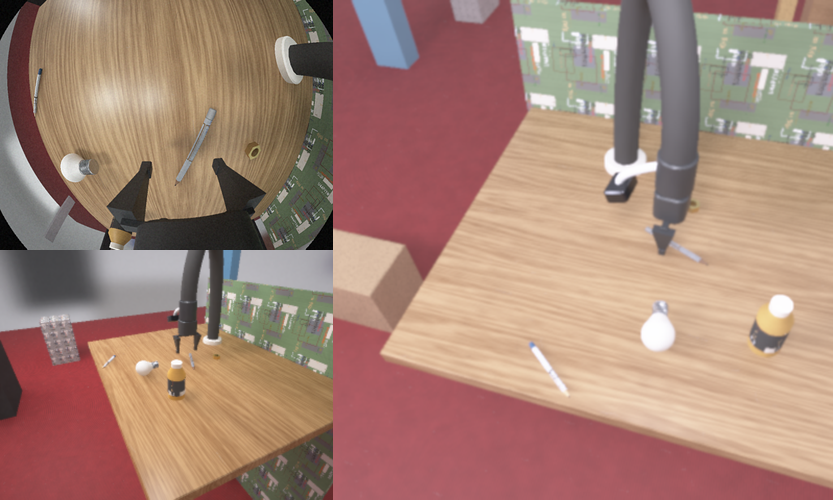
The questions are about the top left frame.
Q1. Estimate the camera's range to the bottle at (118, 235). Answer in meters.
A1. 0.145 m.

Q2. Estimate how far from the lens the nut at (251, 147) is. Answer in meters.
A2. 0.151 m.

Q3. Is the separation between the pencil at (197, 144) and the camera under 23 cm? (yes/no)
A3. Yes.

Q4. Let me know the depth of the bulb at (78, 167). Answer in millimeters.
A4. 138 mm.

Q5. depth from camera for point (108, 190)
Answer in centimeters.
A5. 20.5 cm.

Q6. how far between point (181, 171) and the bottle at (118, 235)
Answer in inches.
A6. 7.8 in.

